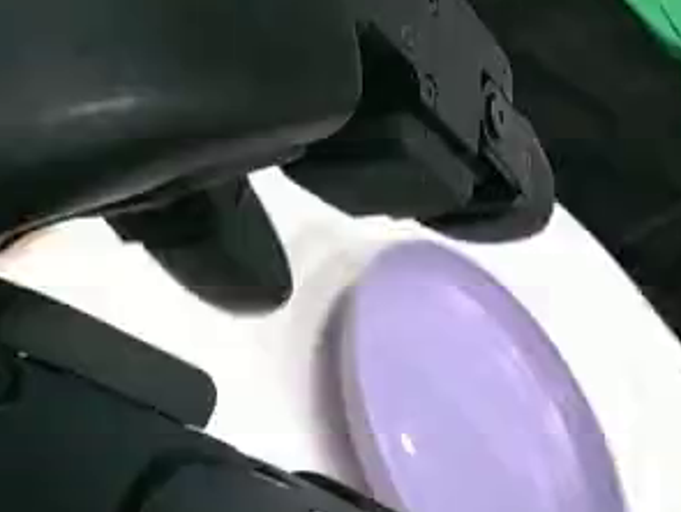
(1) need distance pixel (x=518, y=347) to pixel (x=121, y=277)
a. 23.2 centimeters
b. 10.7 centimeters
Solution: a
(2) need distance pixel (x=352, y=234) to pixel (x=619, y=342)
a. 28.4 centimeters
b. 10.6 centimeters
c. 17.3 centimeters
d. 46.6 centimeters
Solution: a
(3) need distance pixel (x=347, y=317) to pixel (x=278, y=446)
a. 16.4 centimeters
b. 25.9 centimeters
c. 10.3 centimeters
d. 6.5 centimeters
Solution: d
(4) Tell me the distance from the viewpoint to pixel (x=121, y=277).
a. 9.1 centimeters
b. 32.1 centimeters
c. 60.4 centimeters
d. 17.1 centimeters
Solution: b
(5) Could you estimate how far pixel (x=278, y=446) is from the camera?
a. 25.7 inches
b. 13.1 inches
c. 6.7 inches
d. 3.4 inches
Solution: b
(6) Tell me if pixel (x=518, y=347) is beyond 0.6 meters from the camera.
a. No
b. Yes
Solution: a
